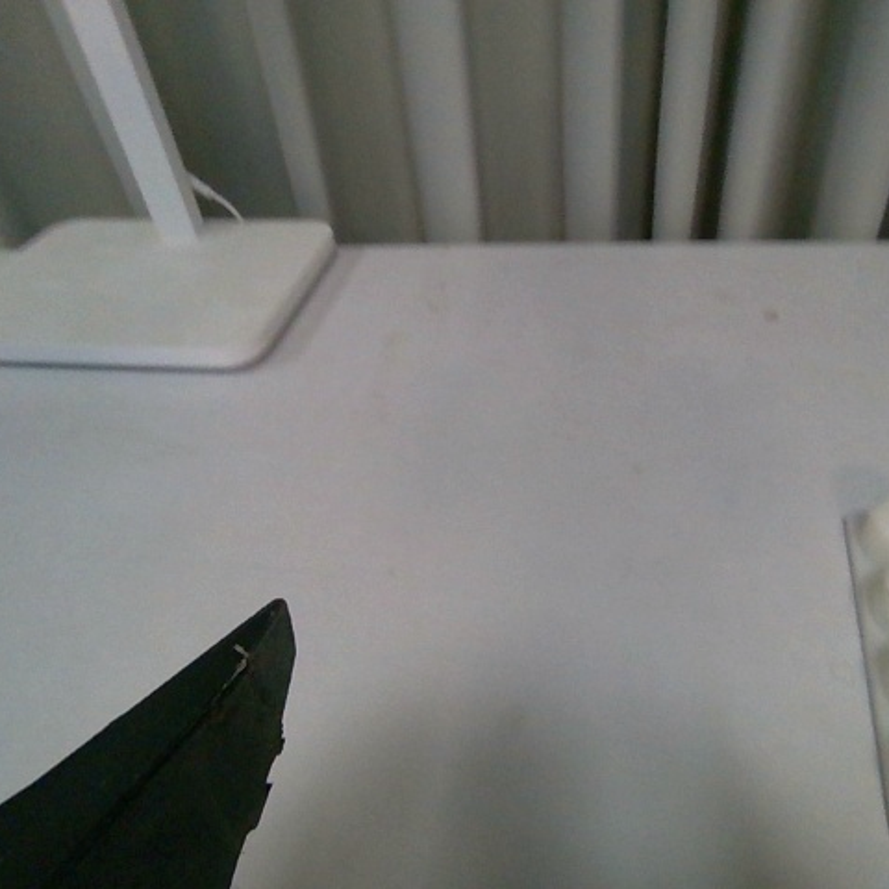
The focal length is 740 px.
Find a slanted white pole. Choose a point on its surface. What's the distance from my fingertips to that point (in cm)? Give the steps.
Where the fingertips would meet: pixel (578, 619), depth ≈ 10.0 cm
Slanted white pole: pixel (123, 100), depth ≈ 43.6 cm
Forward = object depth − fingertip depth = 43.6 − 10.0 = 33.6 cm
Right of the fingertips ≈ -24.6 cm
Down from the fingertips ≈ -23.3 cm
Straight-line distance = √(forward² + right² + down²) = √(33.6² + (-24.6)² + (-23.3)²) = 47.7 cm
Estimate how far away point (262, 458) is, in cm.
35.6
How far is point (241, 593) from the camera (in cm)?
29.3
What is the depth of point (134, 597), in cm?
29.2
